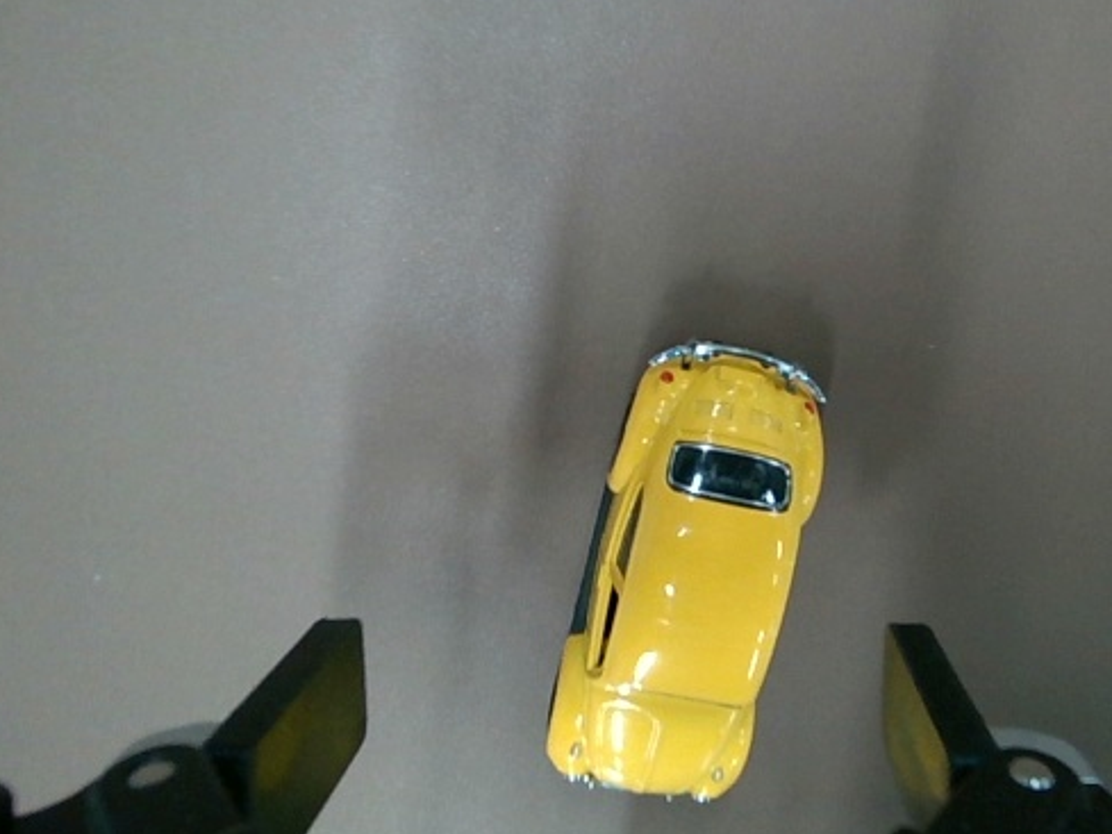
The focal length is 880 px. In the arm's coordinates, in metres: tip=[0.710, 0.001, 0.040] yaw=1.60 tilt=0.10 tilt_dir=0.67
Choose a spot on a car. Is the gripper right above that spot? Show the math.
Car: pixel (690, 603)
Where the gripper would land: (627, 596)
Offset right in the image ≈ 0.012 m
Offset up in the image ≈ 0.000 m
Image right, in the arm's axes = (cos(yaw), sin(yaw)) = (cos(1.60), sin(1.60)) = (-0.029, 1.000)
Image up, in the arm's axes = (-sin(yaw), cos(yaw)) = (-1.000, -0.029)
Move = offset right × image right + offset up × image up = 0.012 × (-0.029, 1.000) + 0.000 × (-1.000, -0.029) = (0.000, 0.012) m
Goal = tip + move = (0.710, 0.001) + (0.000, 0.012) = (0.710, 0.013) m
Distance to move = √(0.000² + 0.012²) = 0.012 m
Lined up (within 0.02 m)? 0.012 < 0.02, so yes
